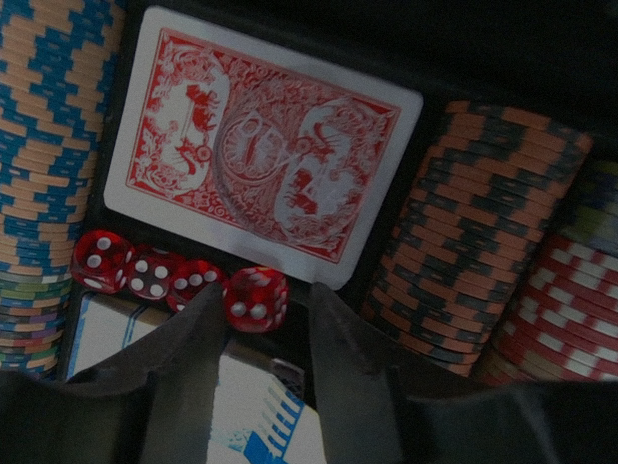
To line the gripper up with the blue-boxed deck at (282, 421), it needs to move 6 millimetres to the right.
